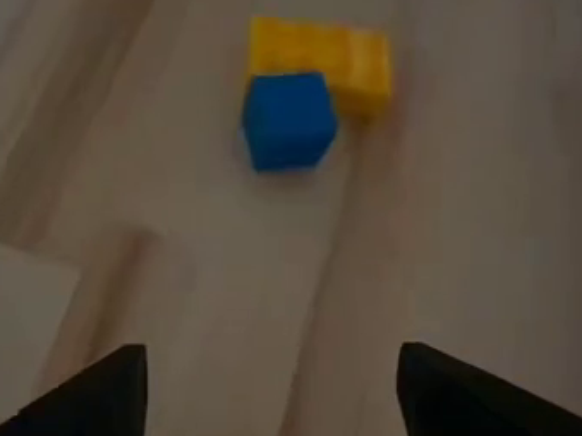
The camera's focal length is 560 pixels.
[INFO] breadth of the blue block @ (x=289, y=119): 4 cm
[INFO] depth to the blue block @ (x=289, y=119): 22 cm
